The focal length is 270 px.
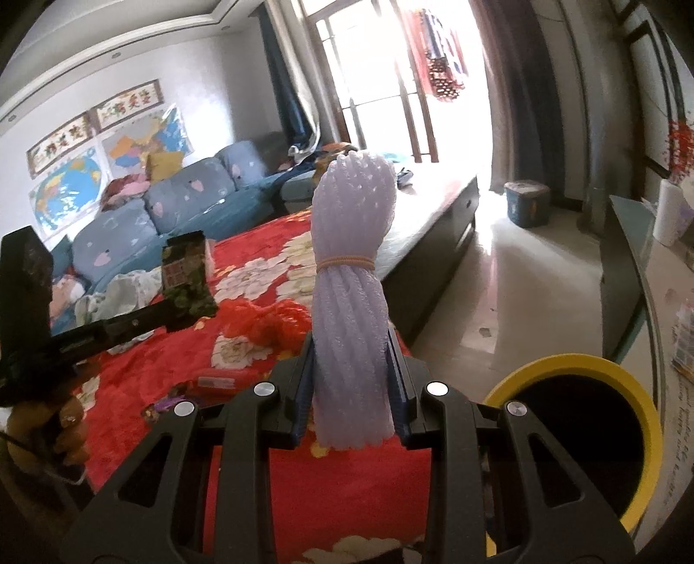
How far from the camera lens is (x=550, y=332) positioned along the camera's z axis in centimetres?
81.7

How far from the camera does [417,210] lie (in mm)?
976

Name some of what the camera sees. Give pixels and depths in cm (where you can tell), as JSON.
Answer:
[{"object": "snack wrapper", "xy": [187, 278], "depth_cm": 19.1}, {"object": "blanket", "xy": [174, 360], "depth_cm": 34.1}, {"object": "trash bin", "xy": [577, 362]}, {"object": "red plastic bag", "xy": [265, 321], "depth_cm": 31.5}, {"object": "tan elastic band", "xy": [345, 263]}]

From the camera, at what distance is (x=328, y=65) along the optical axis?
2.194 m

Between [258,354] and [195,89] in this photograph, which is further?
[195,89]

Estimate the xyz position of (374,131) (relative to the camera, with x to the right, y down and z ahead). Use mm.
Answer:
(292, -1521, 2519)

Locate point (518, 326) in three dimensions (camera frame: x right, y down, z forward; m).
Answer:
(0.689, 0.201, 0.903)

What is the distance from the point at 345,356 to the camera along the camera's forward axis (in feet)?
0.312

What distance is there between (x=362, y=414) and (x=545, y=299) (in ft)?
4.044

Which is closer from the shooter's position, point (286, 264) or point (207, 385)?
point (207, 385)

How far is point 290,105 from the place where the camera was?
7.728ft

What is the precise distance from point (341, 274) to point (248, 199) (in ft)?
7.681

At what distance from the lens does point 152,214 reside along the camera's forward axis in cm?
205.9

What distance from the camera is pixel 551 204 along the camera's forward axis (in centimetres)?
149.5

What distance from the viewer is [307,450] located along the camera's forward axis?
7.83 inches

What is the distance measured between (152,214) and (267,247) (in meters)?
2.304

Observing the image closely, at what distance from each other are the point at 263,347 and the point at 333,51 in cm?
302.4

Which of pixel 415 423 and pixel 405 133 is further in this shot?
pixel 405 133
